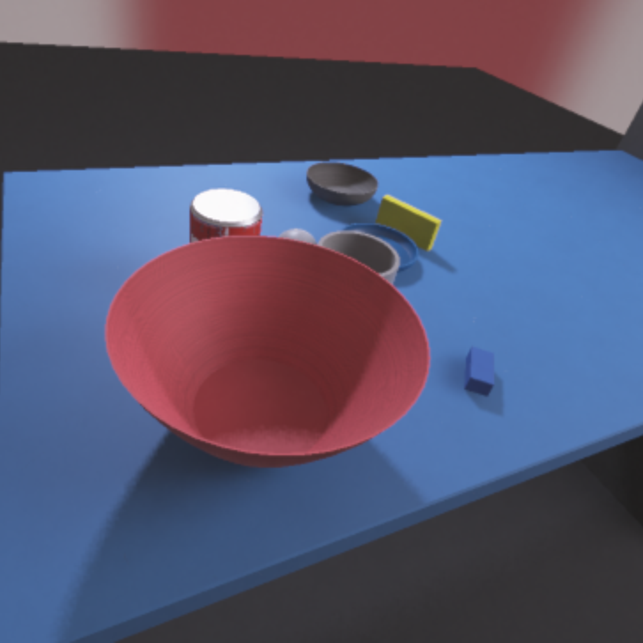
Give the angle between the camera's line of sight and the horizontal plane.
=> Approximately 40°
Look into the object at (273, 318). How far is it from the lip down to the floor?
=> Approximately 10 centimeters
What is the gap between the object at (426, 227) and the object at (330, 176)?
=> Approximately 3 centimeters
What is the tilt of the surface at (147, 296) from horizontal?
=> Approximately 64°
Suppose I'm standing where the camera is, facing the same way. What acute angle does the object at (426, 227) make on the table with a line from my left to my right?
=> Approximately 39°
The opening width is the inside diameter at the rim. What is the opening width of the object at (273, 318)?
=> Approximately 24 centimeters
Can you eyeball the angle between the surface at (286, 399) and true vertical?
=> Approximately 90°
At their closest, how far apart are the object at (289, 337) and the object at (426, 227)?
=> Approximately 27 centimeters
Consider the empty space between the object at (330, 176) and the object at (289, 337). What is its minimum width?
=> Approximately 29 centimeters
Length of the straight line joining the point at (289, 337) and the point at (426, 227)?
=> Approximately 31 centimeters
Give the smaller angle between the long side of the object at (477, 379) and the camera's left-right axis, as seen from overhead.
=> Approximately 74°
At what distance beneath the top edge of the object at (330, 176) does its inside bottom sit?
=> Approximately 3 centimeters
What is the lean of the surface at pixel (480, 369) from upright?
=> Approximately 88°
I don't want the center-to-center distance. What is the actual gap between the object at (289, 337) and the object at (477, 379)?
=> Approximately 12 centimeters
